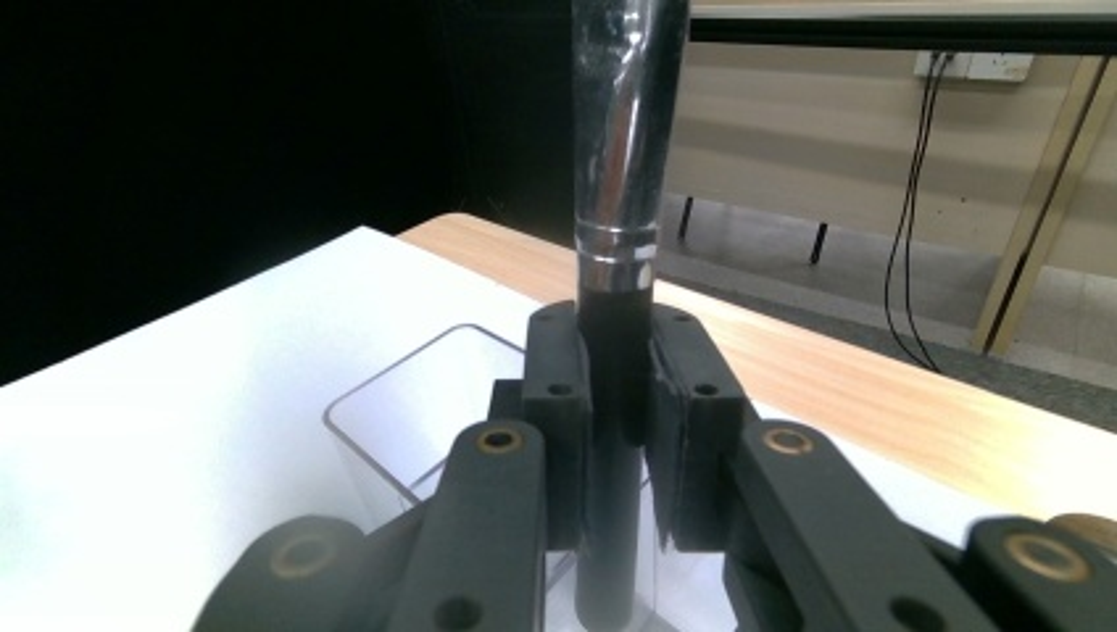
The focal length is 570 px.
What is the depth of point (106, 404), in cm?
35.1
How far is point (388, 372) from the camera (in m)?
0.19
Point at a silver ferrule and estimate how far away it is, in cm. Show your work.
Pixel: (617, 183)
Endpoints: (575, 146), (667, 146)
Span in the image = 667 − 575 = 92 px
True span ≈ 1.2 cm
Distance from the camera = focal length × true span ÷ span in the image = 570 × 1.2 ÷ 92 = 7.4 cm
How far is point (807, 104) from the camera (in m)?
1.22
